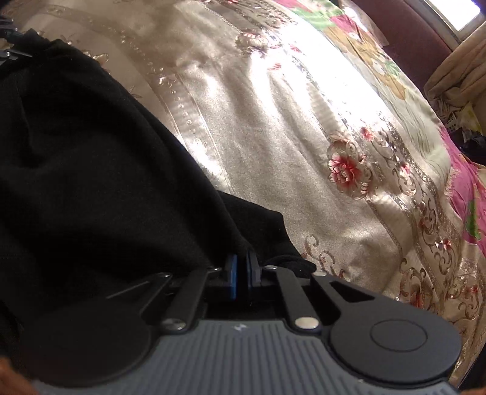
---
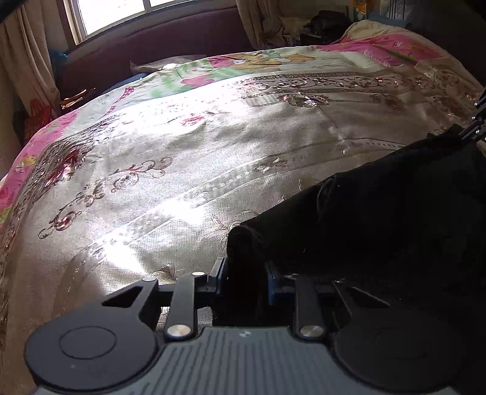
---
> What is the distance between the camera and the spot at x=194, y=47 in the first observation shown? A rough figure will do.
231 mm
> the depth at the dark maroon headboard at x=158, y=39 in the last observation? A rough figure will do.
1257 mm
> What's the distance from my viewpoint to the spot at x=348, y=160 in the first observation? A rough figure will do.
268 mm
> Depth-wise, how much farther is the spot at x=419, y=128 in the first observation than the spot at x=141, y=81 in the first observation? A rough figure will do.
197 mm
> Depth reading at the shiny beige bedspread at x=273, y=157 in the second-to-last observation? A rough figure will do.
229 mm
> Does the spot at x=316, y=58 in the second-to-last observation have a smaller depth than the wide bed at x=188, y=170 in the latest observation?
no
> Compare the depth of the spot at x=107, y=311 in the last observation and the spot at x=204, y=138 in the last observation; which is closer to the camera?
the spot at x=107, y=311 in the last observation
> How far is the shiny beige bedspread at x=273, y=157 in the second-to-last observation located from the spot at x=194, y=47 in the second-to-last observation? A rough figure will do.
177 mm
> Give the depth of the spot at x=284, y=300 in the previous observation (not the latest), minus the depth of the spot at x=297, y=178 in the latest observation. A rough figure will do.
-141 mm
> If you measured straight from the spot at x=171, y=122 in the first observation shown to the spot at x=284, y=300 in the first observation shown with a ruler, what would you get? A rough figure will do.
188 mm
